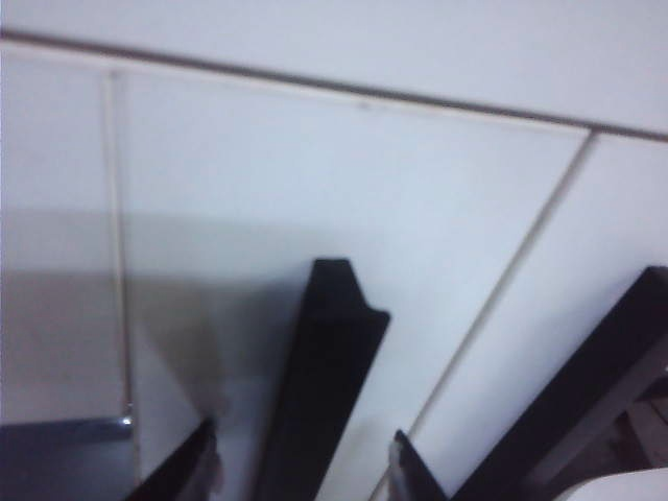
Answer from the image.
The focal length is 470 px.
Give the end-effector-frame move to the handle at (324,376), all three parts. (in centimeters) -> The fingertips need to go 0.6 cm right, 2.2 cm up and 0.5 cm back.
